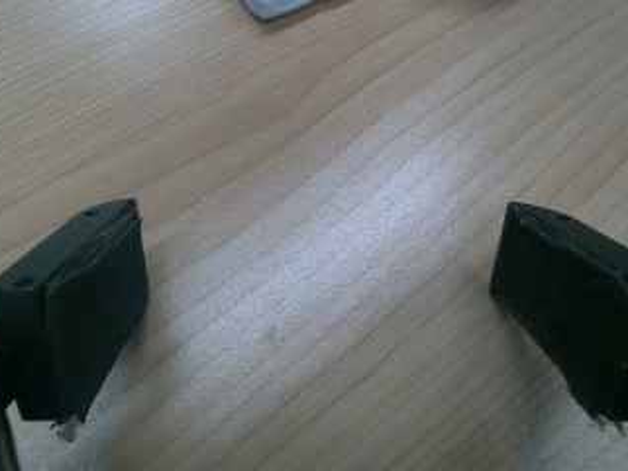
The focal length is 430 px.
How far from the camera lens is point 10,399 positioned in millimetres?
61

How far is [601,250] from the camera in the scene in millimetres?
73

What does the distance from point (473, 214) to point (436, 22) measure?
7.1 centimetres

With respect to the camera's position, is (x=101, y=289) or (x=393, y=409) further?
(x=393, y=409)

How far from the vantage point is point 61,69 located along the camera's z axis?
0.407 feet

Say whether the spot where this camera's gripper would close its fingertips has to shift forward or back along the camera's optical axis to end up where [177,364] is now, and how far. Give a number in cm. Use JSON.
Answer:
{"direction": "back", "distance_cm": 1.8}

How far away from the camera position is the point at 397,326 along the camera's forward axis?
0.331 ft

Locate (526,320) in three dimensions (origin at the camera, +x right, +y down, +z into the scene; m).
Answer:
(0.043, 0.017, 0.087)

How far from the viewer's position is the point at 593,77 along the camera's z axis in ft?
0.453

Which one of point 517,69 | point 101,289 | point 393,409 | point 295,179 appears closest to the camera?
point 101,289

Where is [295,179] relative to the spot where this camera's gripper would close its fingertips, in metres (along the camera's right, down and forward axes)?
(-0.009, -0.017, 0.003)

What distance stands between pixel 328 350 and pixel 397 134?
6.4cm

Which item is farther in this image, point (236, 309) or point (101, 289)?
point (236, 309)

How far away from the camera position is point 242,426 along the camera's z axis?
0.294ft

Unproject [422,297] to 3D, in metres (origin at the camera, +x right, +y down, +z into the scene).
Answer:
(0.026, 0.015, 0.104)

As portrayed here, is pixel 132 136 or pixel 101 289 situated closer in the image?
pixel 101 289

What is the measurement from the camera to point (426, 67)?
135 millimetres

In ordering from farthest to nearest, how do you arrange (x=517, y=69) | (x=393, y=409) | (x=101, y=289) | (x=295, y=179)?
(x=517, y=69) > (x=295, y=179) > (x=393, y=409) > (x=101, y=289)

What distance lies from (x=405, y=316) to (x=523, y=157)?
0.196 feet

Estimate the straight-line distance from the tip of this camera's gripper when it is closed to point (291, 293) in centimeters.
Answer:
1.8

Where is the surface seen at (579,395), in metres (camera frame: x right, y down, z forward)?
(0.045, 0.027, 0.075)

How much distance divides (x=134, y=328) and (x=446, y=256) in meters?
0.076

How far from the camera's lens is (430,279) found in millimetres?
106

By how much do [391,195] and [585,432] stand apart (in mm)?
69

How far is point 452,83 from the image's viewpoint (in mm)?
133

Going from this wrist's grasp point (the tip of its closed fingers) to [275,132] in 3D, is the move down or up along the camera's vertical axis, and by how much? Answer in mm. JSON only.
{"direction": "up", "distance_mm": 31}
